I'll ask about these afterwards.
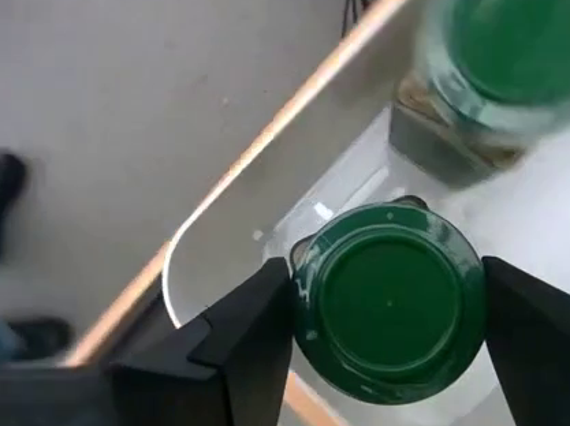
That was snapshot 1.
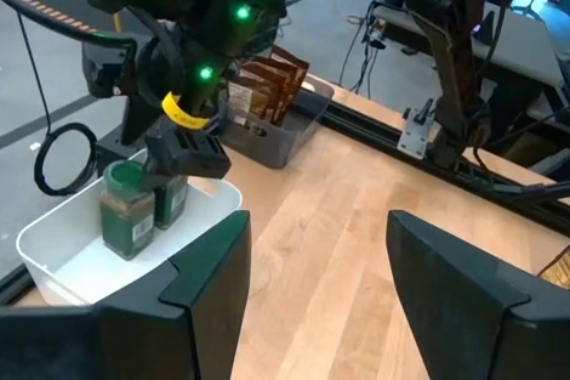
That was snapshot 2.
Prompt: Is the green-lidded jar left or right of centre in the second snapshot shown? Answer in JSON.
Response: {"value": "left"}

